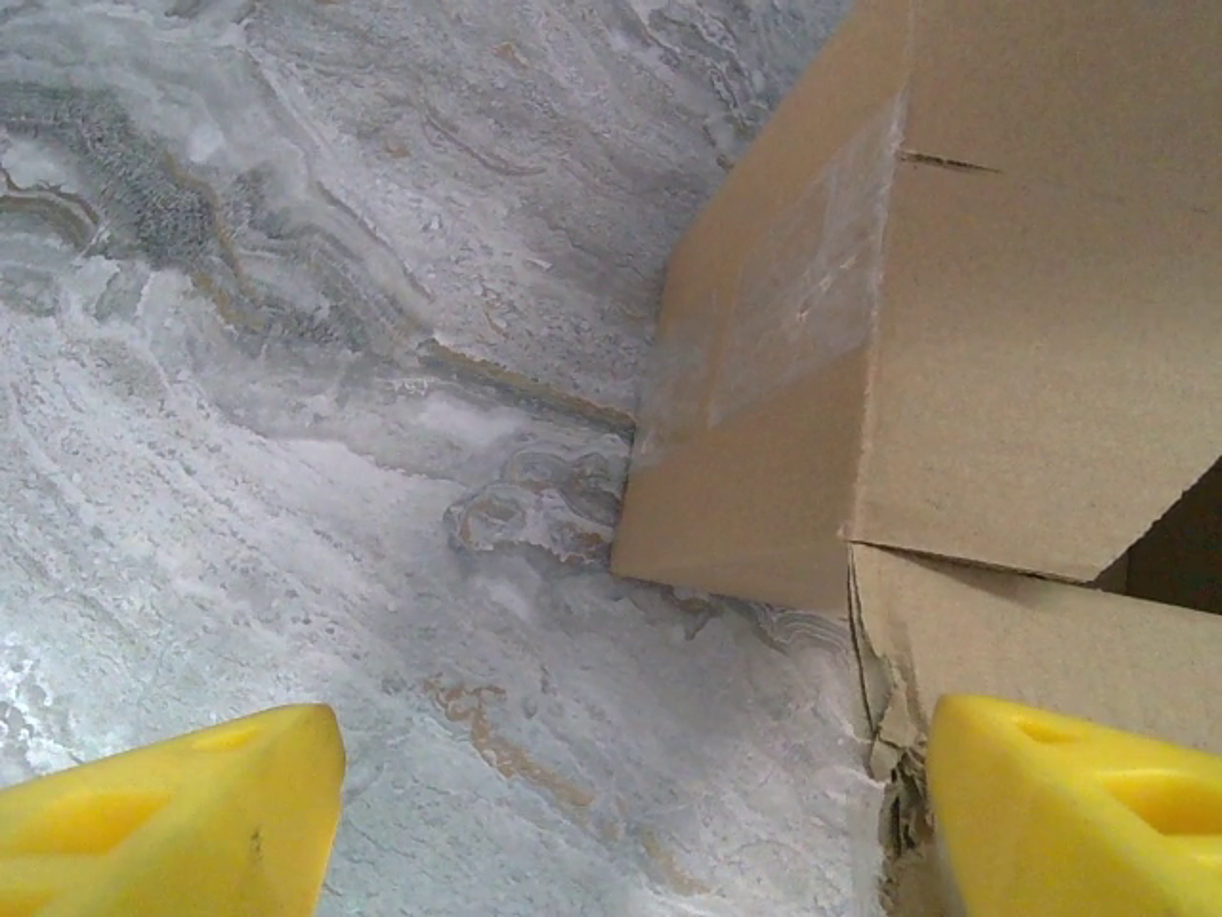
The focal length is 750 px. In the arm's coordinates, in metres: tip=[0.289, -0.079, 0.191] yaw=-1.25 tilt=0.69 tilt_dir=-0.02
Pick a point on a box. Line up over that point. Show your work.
Box: pixel (940, 329)
Going straight down, the gripper lands at: (497, 655)
Offset right in the picture ≈ 0.053 m
Offset up in the picture ≈ 0.060 m
Picture right, in the arm's axes = (cos(yaw), sin(yaw)) = (cos(-1.25), sin(-1.25)) = (0.315, -0.949)
Picture up, in the arm's axes = (-sin(yaw), cos(yaw)) = (0.949, 0.315)
Move = offset right * picture right + offset up * picture up = 0.053 * (0.315, -0.949) + 0.060 * (0.949, 0.315) = (0.074, -0.031) m
Goal = tip + move = (0.289, -0.079) + (0.074, -0.031) = (0.363, -0.110) m
Distance to move = sqrt(0.074^2 + (-0.031)^2) = 0.080 m
Already lined up (within 0.02 m)? 0.080 >= 0.02, so no
